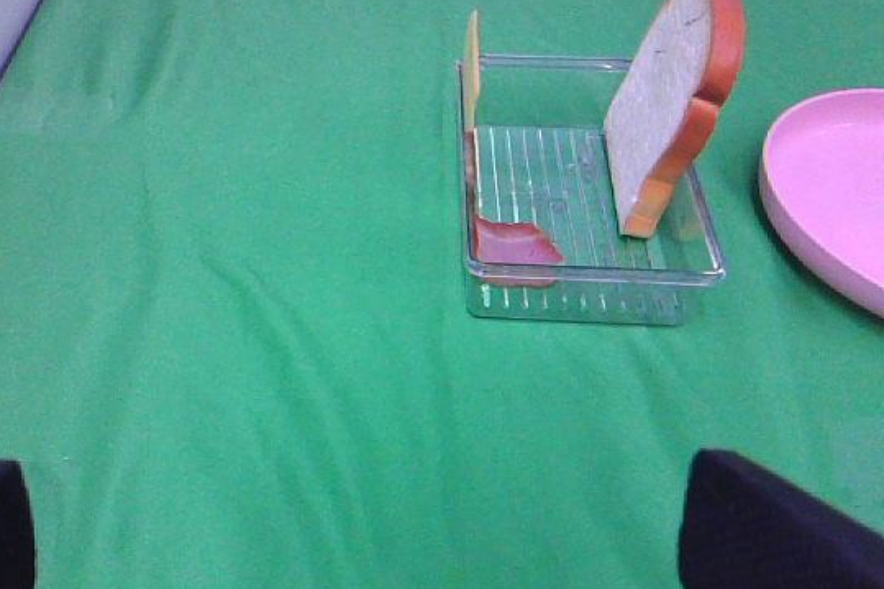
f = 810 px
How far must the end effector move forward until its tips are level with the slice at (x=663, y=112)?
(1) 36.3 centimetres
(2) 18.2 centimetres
1

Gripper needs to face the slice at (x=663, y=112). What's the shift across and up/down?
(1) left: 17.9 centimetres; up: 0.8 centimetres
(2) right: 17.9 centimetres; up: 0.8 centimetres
2

